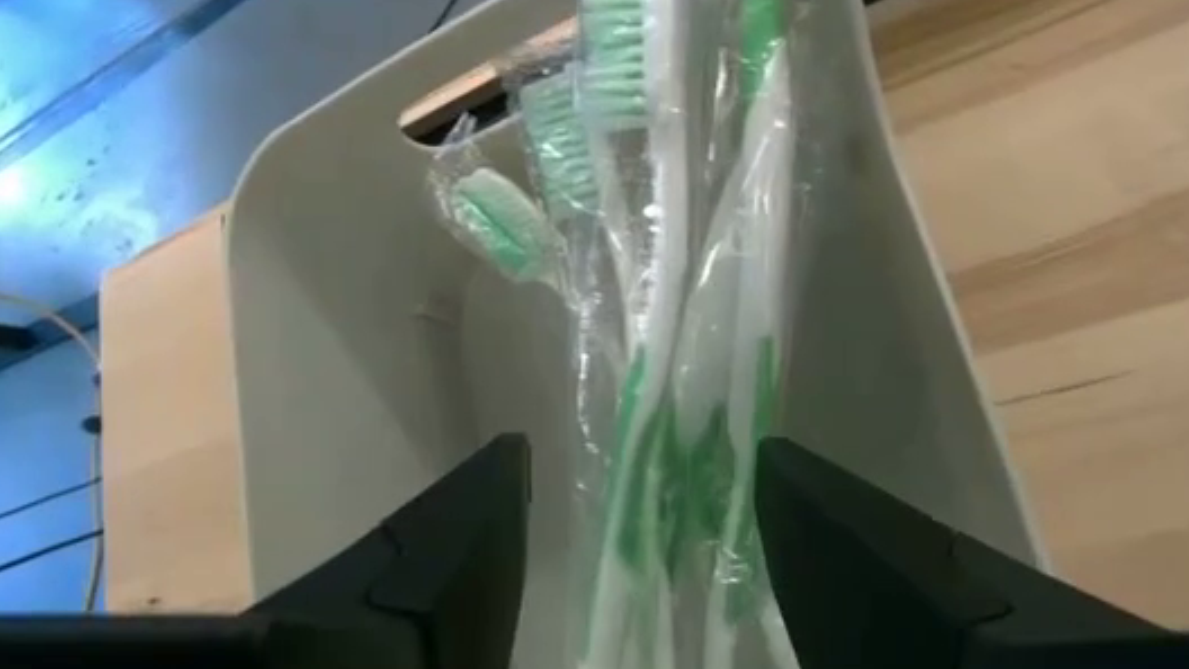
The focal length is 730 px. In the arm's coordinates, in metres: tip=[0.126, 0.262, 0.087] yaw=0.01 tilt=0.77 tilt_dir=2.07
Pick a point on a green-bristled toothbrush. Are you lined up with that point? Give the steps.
Green-bristled toothbrush: at (633, 21)
Going straight down, the gripper lands at: (699, 502)
Offset right in the image ~ 0.005 m, after correcting for the viewing angle (in raw pixels, the point is left of the landing spot)
Offset up in the image ~ 0.076 m
Image right, in the arm's axes = (cos(yaw), sin(yaw)) = (cos(0.01), sin(0.01)) = (1.000, 0.010)
Image up, in the arm's axes = (-sin(yaw), cos(yaw)) = (-0.010, 1.000)
Move = offset right * image right + offset up * image up = 0.005 * (1.000, 0.010) + 0.076 * (-0.010, 1.000) = (0.004, 0.076) m
New position = tip + move = (0.126, 0.262) + (0.004, 0.076) = (0.130, 0.338) m
Distance to move = sqrt(0.004**2 + 0.076**2) = 0.076 m
Lined up (within 0.02 m)? 0.076 >= 0.02, so no
